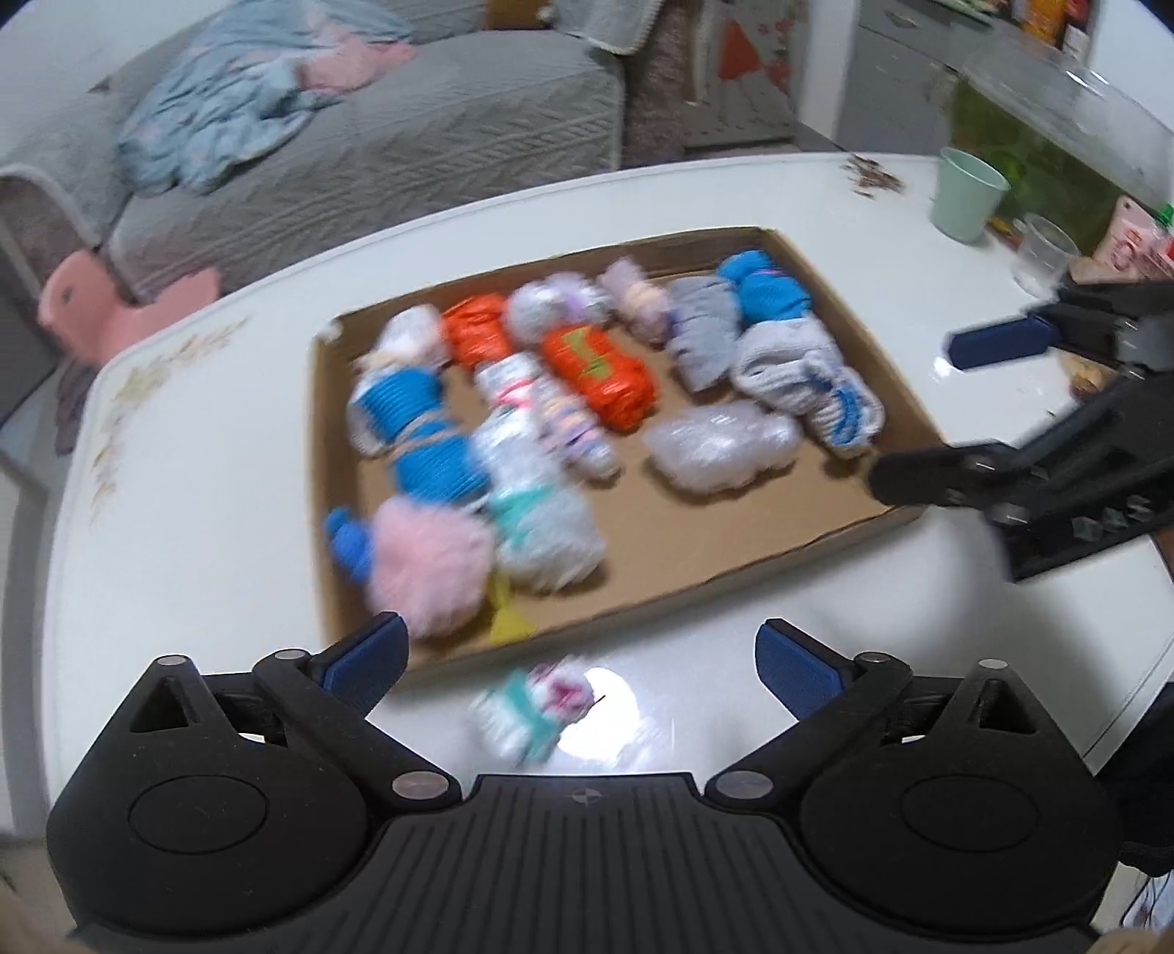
Listing the orange roll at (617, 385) and the green cup by position from left to right, someone accidentally reversed the order. Which ended up last, the green cup or the orange roll? Answer: the orange roll
Sweeping the green cup farther from the orange roll: fingers go on which side of the green cup, right or left, in the camera view? Answer: left
Ranked by vertical place in the image, with rank 1 nearest the top edge, which of the green cup or the orange roll has the lower-numbered rank? Answer: the green cup
